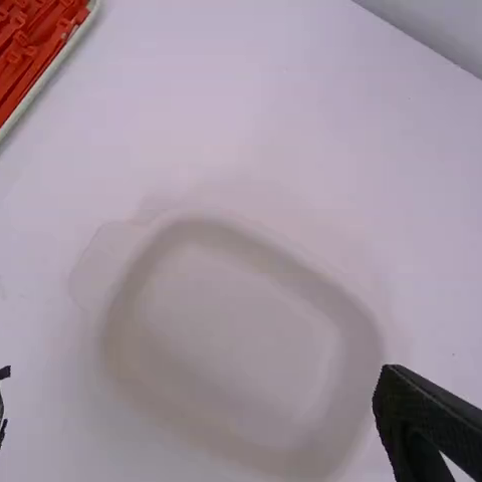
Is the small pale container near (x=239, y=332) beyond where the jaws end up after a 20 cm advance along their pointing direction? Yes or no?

No.

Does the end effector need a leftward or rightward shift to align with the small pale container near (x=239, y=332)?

right

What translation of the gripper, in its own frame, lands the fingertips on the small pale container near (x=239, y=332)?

Right by 3.5 cm, then down by 11.0 cm, then forward by 16.0 cm.

